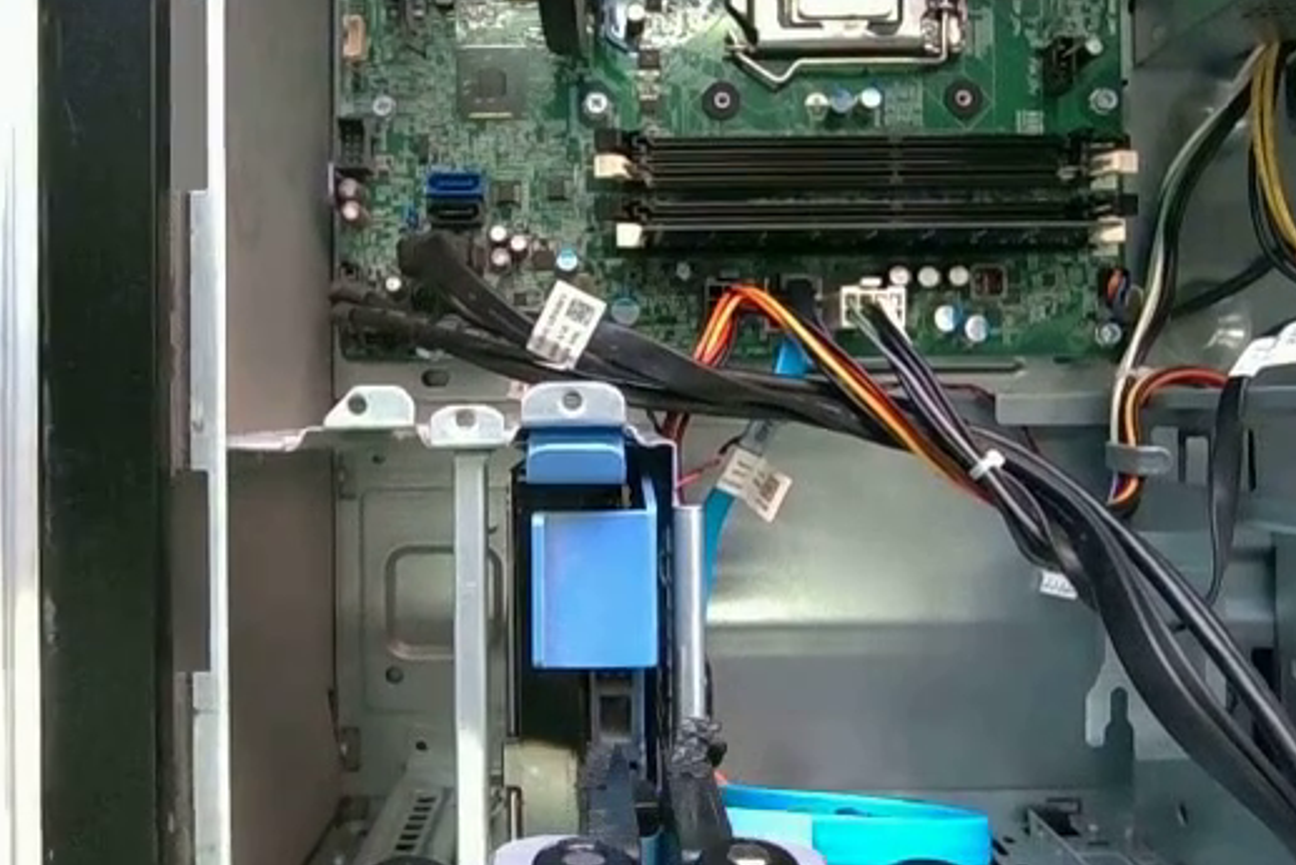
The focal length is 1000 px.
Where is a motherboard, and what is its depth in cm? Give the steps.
Pixel: (678, 43)
Opposite edges: (337, 72), (1121, 72)
Span in pixels = 1121 − 337 = 784 px
True span ≈ 24.5 cm
Distance = focal length × true span / span in pixels = 1000 × 24.5 / 784 = 31.2 cm
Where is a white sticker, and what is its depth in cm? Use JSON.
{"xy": [567, 324], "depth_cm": 23.7}
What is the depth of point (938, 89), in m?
0.308
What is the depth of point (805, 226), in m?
0.278
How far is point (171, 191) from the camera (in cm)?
15.4
